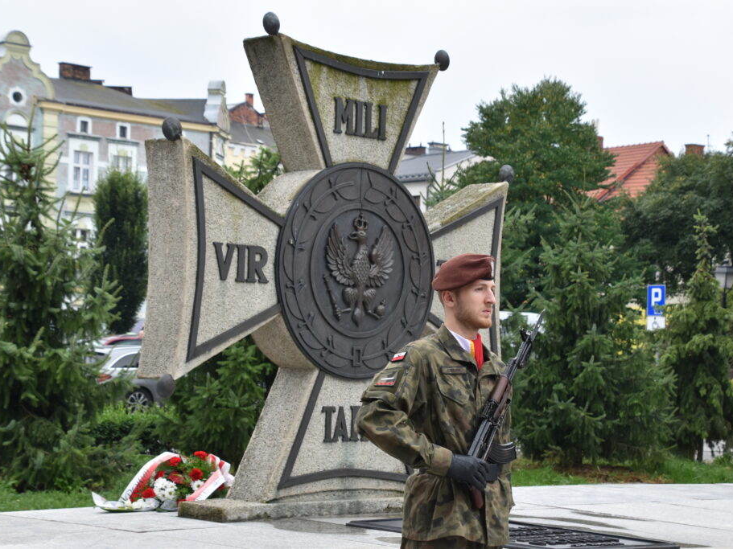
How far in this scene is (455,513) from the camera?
14.9 feet

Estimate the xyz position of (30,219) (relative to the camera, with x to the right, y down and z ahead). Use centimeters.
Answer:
(-324, -54, 1166)

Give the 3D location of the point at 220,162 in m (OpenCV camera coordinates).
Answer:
(-7.17, -5.51, 59.51)

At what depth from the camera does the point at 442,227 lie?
34.2ft

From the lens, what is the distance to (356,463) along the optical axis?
9.45m

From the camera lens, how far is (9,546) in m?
7.39

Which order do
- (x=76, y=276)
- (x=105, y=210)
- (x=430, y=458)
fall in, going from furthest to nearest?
(x=105, y=210)
(x=76, y=276)
(x=430, y=458)

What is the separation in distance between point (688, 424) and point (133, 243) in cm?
3340

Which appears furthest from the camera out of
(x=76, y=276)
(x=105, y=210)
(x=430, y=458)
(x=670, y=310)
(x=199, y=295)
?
(x=105, y=210)

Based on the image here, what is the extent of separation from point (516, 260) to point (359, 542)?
315 inches

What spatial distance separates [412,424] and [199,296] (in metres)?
4.00

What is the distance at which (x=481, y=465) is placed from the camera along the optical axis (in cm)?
449

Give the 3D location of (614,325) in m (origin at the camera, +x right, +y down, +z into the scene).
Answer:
(2.97, 0.62, 14.49)

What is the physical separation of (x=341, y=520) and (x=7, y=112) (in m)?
43.1

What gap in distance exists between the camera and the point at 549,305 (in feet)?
46.3

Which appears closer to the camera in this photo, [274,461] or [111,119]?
[274,461]

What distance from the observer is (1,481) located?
1155 centimetres

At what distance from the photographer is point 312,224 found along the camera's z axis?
30.3 feet

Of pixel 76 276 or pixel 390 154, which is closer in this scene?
pixel 390 154

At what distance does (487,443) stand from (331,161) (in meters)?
5.21

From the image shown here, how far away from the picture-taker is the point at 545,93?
4699cm

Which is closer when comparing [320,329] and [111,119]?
[320,329]

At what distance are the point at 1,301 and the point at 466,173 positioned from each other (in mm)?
27826
